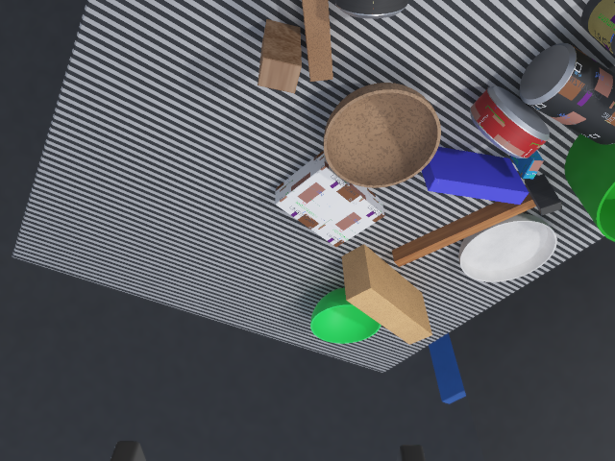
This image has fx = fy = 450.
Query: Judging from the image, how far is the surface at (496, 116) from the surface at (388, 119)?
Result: 12.3 centimeters
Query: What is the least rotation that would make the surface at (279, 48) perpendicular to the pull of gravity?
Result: 90°
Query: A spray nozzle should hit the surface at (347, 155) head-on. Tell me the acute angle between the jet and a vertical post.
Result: 52°
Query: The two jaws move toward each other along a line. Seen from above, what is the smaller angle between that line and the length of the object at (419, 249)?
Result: 37°
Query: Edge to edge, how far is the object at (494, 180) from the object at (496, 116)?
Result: 4.3 centimeters
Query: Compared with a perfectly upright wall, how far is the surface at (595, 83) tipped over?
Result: 52°
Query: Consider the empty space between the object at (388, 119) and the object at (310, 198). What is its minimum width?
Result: 1.5 centimeters
